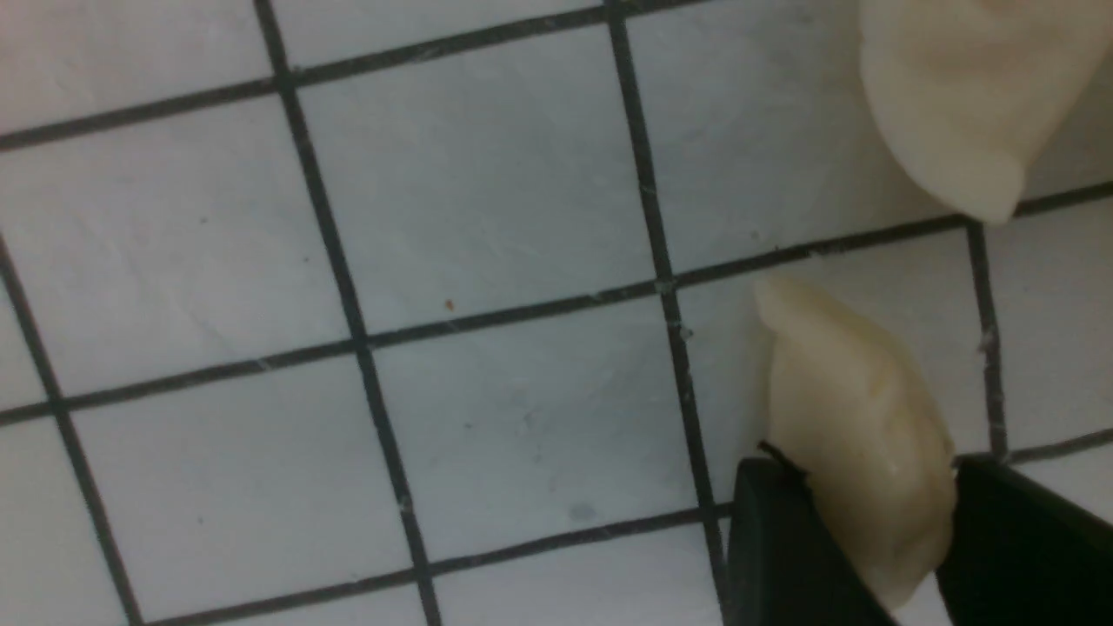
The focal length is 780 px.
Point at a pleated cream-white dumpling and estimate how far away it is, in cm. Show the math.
Position in the image: (856, 424)
Opposite edges: (761, 279), (944, 556)
Span in the image = √((944 - 761)² + (556 - 279)²) = 332 px
Real span ≈ 4.7 cm
Distance = focal length · real span / span in the image = 780 · 4.7 / 332 = 11.0 cm
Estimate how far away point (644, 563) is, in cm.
13.0
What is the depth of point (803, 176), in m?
0.12
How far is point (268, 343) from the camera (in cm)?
12.1
